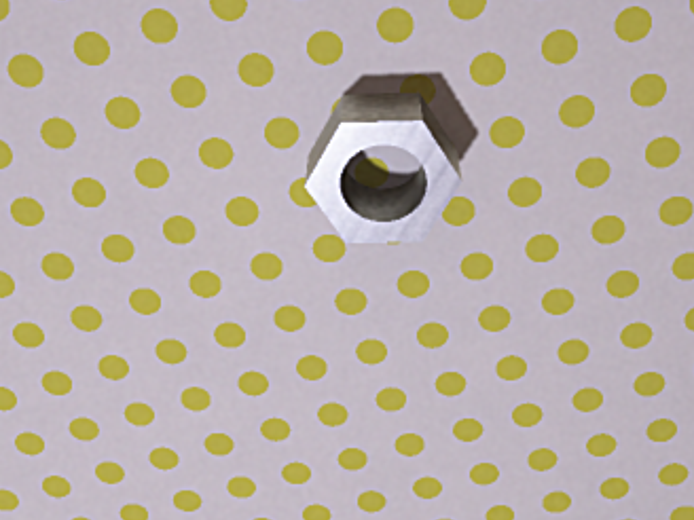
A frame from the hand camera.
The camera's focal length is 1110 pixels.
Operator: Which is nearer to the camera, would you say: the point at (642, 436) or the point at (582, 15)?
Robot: point at (582, 15)
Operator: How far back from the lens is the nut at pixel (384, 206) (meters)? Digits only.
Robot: 0.163
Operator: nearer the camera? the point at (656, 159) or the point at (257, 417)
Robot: point at (656, 159)
